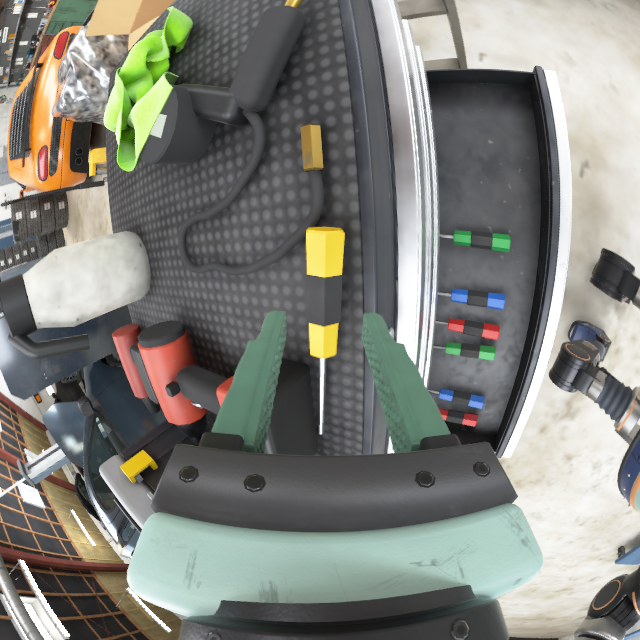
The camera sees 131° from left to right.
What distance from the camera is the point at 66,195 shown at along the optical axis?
3.152 metres

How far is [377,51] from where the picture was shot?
16.9 cm

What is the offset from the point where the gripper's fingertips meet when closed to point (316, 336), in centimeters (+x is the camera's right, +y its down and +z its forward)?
(-0.5, 1.0, 4.6)

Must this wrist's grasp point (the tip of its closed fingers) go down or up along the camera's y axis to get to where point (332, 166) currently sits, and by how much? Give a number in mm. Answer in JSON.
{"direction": "up", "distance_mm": 113}

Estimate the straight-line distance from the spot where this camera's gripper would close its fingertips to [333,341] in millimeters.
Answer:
52

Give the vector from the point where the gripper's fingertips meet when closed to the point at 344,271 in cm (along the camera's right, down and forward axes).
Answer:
(1.6, -3.9, 3.9)

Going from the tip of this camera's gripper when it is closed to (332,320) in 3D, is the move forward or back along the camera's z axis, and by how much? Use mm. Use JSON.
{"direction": "forward", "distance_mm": 38}

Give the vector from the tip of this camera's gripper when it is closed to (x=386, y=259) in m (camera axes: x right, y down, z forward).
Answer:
(0.051, -0.051, 0.049)

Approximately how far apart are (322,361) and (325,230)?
0.108 m

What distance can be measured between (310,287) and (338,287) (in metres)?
0.020

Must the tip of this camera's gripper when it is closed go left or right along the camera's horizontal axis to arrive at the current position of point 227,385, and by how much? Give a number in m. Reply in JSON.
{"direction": "left", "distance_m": 0.084}

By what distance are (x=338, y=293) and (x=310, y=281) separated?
2.2cm

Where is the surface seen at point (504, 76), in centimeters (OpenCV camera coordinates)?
(29.6, -39.0, 25.6)

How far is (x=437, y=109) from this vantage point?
1.190ft

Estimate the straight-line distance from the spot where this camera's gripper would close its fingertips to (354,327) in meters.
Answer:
0.058

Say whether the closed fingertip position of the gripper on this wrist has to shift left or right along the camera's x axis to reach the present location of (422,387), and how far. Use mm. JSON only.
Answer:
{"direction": "right", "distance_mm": 36}

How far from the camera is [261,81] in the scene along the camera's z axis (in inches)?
5.99

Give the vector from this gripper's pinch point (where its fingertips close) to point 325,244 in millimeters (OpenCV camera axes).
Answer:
(1, -52, 10)

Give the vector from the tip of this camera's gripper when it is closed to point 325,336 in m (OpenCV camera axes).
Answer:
(0.002, 0.010, 0.043)

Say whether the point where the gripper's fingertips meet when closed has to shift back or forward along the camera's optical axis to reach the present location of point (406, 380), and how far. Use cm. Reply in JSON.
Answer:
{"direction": "back", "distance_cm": 6.6}
